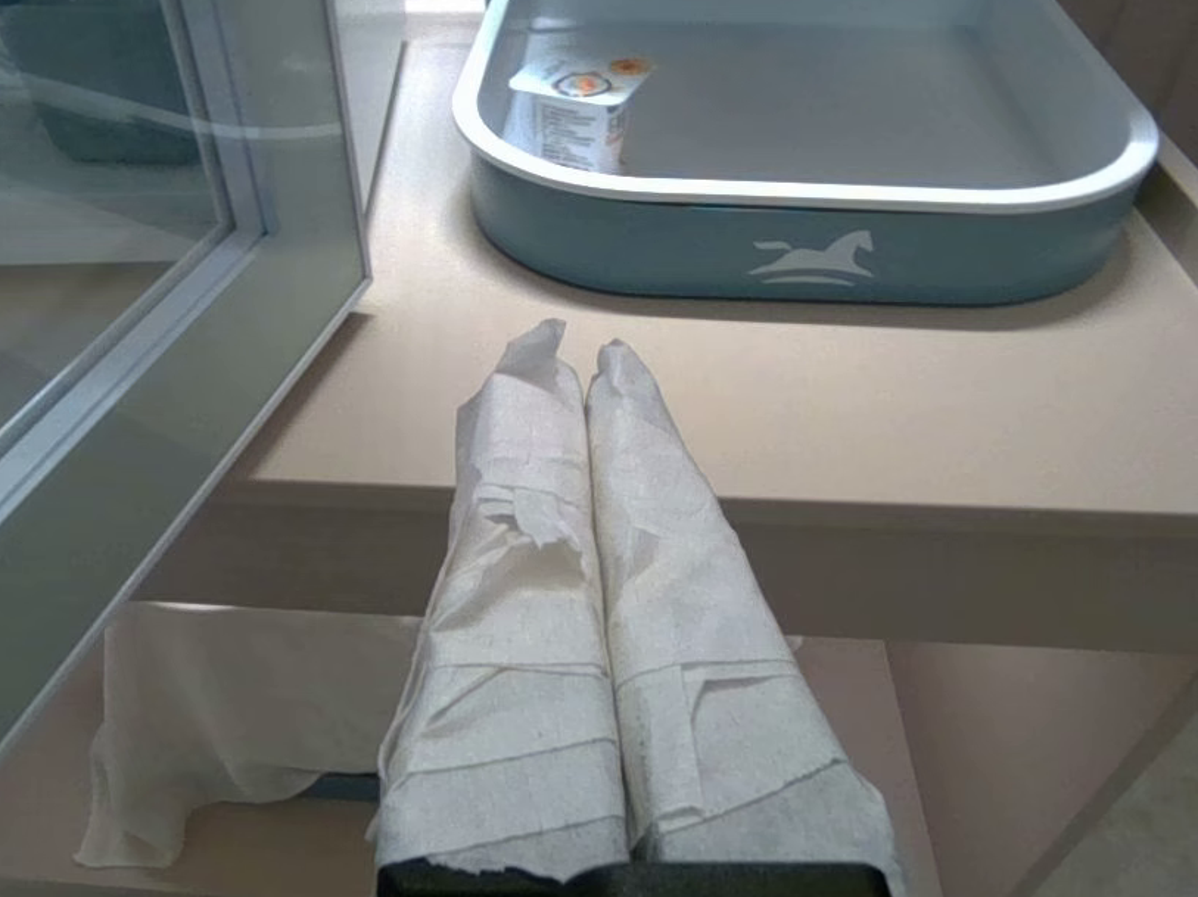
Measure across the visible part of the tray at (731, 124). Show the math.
Actual size: about 34.7 cm
Edge pixels: (455, 120), (1155, 131)
Size in pixels = sqrt((1155 - 455)^2 + (131 - 120)^2) = 700 px
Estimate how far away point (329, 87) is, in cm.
41.0
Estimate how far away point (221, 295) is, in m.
0.368
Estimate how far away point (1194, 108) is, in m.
0.951
